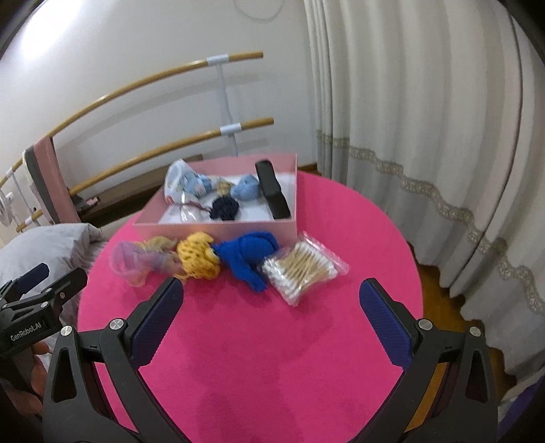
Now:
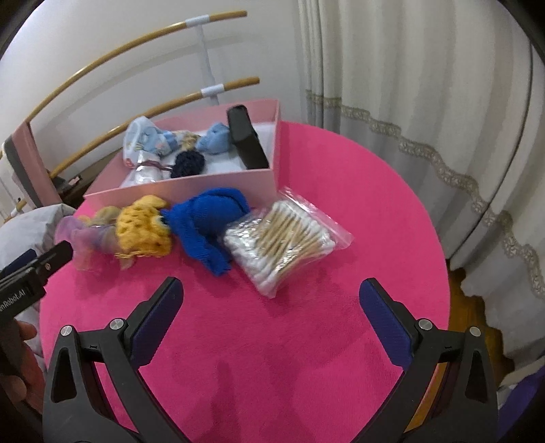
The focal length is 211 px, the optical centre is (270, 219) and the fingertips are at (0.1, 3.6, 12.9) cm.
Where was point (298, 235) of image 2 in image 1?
[313, 265]
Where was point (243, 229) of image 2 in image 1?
[275, 260]
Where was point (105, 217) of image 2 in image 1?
[159, 245]
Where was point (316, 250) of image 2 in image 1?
[325, 276]
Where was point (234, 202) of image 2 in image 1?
[268, 242]
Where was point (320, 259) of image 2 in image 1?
[327, 282]
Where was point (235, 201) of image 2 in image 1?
[269, 241]
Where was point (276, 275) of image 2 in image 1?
[299, 291]
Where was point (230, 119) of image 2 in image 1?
[259, 172]
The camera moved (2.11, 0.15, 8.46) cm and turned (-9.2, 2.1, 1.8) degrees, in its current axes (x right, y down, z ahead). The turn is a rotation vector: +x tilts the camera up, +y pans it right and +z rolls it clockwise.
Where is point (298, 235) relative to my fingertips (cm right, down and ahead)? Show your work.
Same point in image 1: (313, 265)
Lens distortion: small
Corrected for the turn = (313, 265) rotated by (9.2, -2.1, -1.8) degrees = (305, 229)
Parallax in x = 305 − 298 = 7 px, too small to triangulate
Depth by eye ≈ 16.7 cm
Right of the camera = (x − centre x) × depth ÷ focal length = (298 − 270) × 16.7 ÷ 211 = 2.2 cm
Down from the camera = (y − centre y) × depth ÷ focal length = (235 − 219) × 16.7 ÷ 211 = 1.3 cm
Offset = (right, down, depth) − fingertips = (2.2, 1.3, 16.7) − (0.1, 3.6, 12.9) = (2.1, -2.3, 3.8) cm
Would the fingertips close on that exact spot? no
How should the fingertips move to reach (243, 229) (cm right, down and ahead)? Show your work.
Same point in image 1: (275, 260)
Lens distortion: small
Corrected for the turn = (275, 260) rotated by (9.2, -2.1, -1.8) degrees = (268, 226)
Parallax in x = 268 − 243 = 25 px
Pixels from centre = 268 − 270 = -2 px
Depth = (focal length × move right − pixels from centre × move ahead) ÷ parallax = (211 × 2.11 − (-2) × 8.46) ÷ 25 = (445.21 − (-16.92)) ÷ 25 = 462.13 ÷ 25 = 18.5 cm
Right of the camera = (x − centre x) × depth ÷ focal length = (243 − 270) × 18.5 ÷ 211 = -2.4 cm
Down from the camera = (y − centre y) × depth ÷ focal length = (229 − 219) × 18.5 ÷ 211 = 0.9 cm
Offset = (right, down, depth) − fingertips = (-2.4, 0.9, 18.5) − (0.1, 3.6, 12.9) = (-2.5, -2.7, 5.6) cm
Would the fingertips close on that exact spot? no
